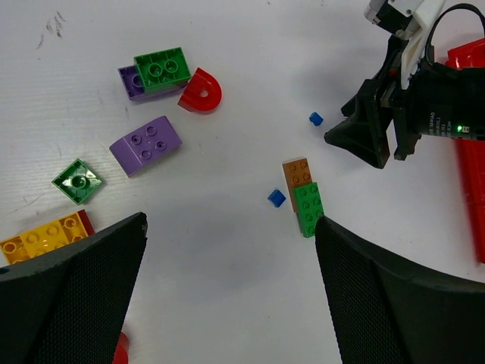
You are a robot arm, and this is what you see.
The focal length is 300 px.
the purple brick at (155, 139) horizontal side vs hand	left
gripper nearer the orange-brown brick at (297, 170) vs the green brick at (78, 182)	the green brick
side offset the small blue lego at (276, 197)	48 mm right
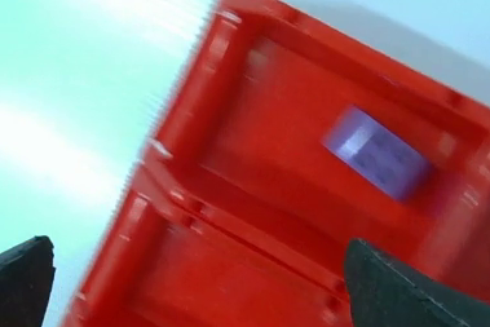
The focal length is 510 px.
the purple brick horizontal side vs hand	right
